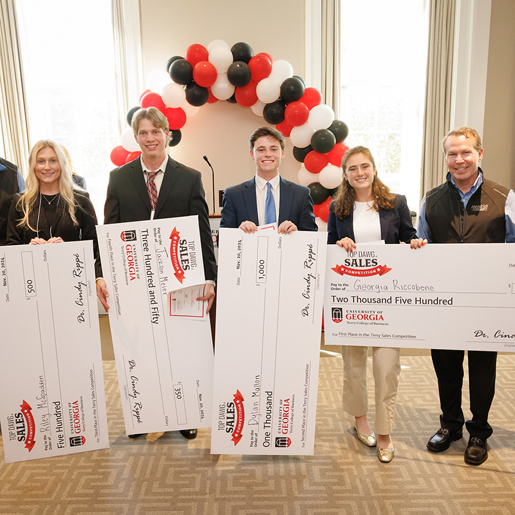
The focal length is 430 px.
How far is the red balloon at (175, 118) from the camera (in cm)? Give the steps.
Endpoints: (175, 107), (175, 130)
Physical size ~ 20.1 cm
Size in the image = 130 - 107 = 23 px
Distance from the camera = focal length * physical size / size in the image = 430 * 20.1 / 23 = 375.8 cm
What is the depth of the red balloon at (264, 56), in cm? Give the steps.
Endpoints: (258, 53), (273, 61)
Physical size ~ 15.7 cm
Size in the image = sqrt((273 - 258)**2 + (61 - 53)**2) = 17 px
Distance from the camera = focal length * physical size / size in the image = 430 * 15.7 / 17 = 397.1 cm
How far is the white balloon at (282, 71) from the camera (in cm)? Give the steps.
Endpoints: (280, 59), (280, 85)
Physical size ~ 22.7 cm
Size in the image = 85 - 59 = 26 px
Distance from the camera = focal length * physical size / size in the image = 430 * 22.7 / 26 = 375.4 cm
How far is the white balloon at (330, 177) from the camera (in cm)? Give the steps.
Endpoints: (330, 163), (330, 189)
Physical size ~ 22.3 cm
Size in the image = 189 - 163 = 26 px
Distance from the camera = focal length * physical size / size in the image = 430 * 22.3 / 26 = 368.8 cm
